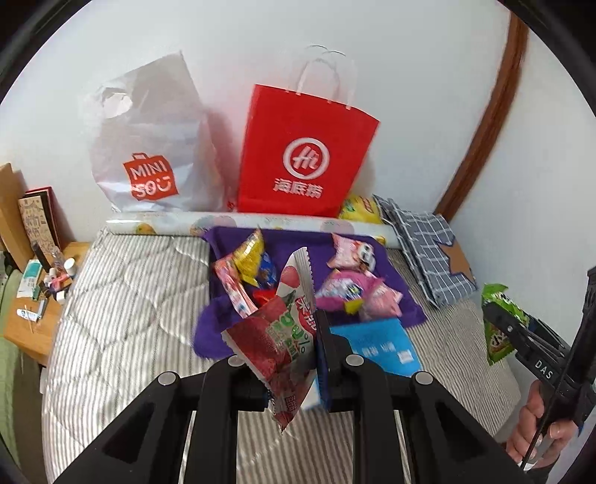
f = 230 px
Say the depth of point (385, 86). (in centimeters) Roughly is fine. ~39 cm
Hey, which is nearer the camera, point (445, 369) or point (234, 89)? Point (445, 369)
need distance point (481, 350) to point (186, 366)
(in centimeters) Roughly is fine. ~57 cm
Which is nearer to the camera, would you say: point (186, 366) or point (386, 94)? Point (186, 366)
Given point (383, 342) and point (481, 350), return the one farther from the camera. Point (481, 350)
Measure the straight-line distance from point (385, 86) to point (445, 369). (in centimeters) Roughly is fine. ~61 cm
